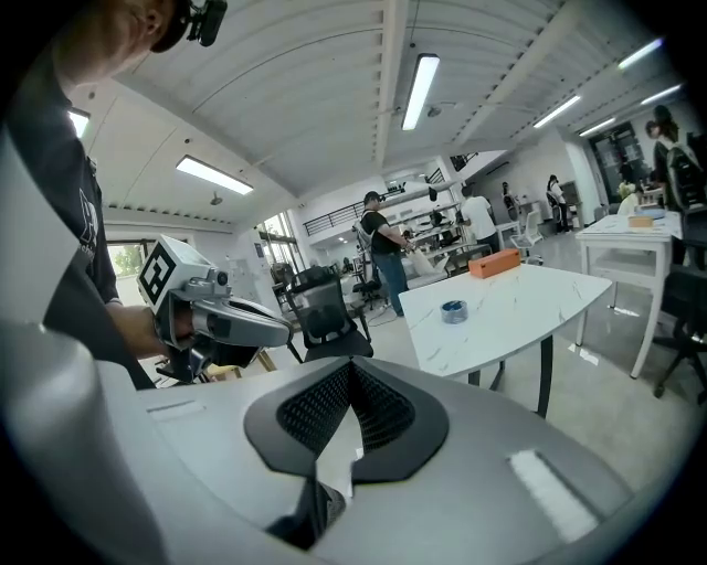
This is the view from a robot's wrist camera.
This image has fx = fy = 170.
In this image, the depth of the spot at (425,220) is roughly three hundred eighteen centimetres.
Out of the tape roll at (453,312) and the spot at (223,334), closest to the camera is the spot at (223,334).
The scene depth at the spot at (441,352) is thirty-eight centimetres.
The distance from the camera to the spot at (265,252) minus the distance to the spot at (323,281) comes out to three hundred eight centimetres.
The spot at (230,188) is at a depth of one hundred eighty centimetres.
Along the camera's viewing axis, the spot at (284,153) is two hundred eleven centimetres out.
